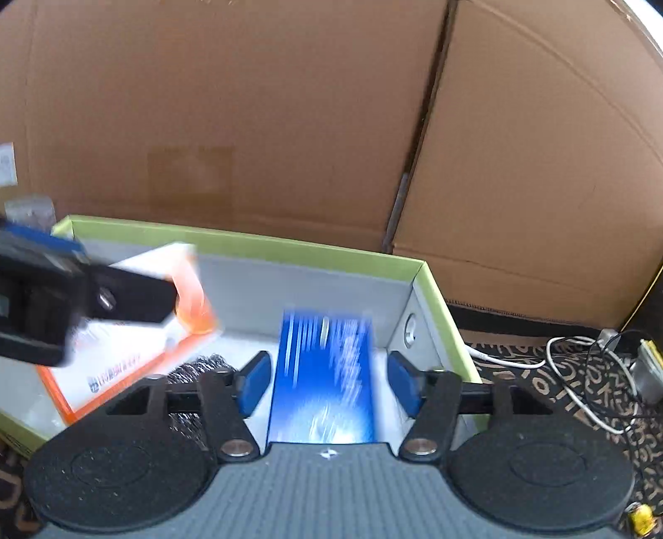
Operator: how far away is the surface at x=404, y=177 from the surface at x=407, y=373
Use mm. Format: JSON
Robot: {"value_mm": 169}
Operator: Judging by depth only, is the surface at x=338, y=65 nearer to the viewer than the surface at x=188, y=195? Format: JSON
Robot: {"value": true}
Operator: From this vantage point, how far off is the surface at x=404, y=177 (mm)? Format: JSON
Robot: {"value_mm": 228}
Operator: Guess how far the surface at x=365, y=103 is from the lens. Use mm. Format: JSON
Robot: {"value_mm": 195}
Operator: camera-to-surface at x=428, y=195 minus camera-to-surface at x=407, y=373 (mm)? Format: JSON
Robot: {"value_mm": 133}
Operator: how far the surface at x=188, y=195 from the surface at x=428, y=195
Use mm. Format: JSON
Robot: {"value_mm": 187}
